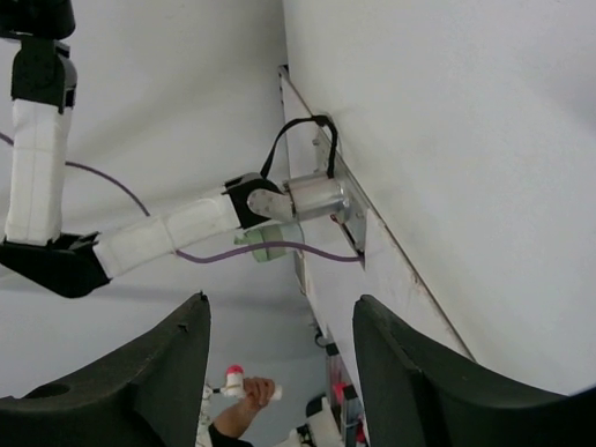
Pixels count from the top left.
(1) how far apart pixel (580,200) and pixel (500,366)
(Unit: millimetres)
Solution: about 181mm
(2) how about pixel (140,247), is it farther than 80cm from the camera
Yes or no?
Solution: no
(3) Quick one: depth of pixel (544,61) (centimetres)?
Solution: about 25.2cm
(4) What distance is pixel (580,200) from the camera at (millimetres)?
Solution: about 251mm
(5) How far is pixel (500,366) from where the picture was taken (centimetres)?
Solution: about 37.5cm
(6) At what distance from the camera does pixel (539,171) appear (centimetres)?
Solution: about 27.6cm
